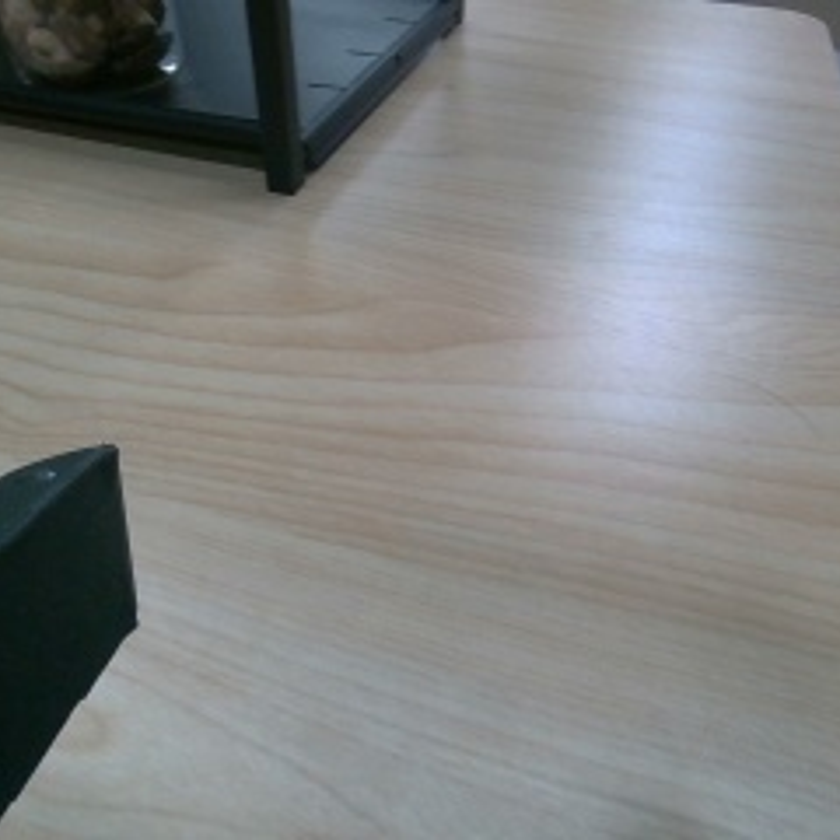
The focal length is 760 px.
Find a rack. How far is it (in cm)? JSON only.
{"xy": [288, 68], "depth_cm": 22.9}
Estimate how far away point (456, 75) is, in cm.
33.4
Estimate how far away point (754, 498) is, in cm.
16.5
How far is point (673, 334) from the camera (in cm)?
20.6
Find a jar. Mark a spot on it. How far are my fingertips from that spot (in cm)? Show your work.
Where the fingertips would meet: at (492, 478), depth: about 11.2 cm
Jar: at (82, 43), depth: about 26.9 cm
Forward = object depth - fingertip depth = 26.9 - 11.2 = 15.7 cm
Right of the fingertips: about -13.3 cm
Down from the fingertips: about -14.3 cm
Straight-line distance = sqrt(forward^2 + right^2 + down^2) = sqrt(15.7^2 + (-13.3)^2 + (-14.3)^2) = 25.1 cm
